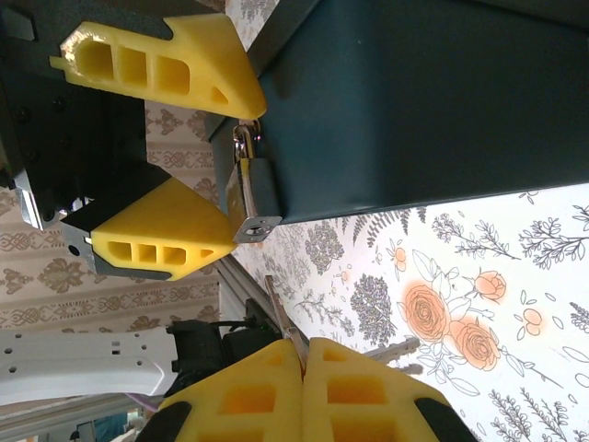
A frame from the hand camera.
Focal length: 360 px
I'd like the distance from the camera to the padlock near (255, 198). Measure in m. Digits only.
0.137

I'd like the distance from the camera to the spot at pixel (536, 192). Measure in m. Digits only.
0.175

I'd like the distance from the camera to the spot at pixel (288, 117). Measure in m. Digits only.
0.127

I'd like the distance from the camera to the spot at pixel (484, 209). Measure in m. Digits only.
0.201

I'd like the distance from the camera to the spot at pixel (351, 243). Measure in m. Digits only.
0.321

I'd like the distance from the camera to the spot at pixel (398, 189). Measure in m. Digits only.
0.094

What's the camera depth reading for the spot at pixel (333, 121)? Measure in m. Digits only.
0.103

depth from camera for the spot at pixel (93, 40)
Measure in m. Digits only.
0.108

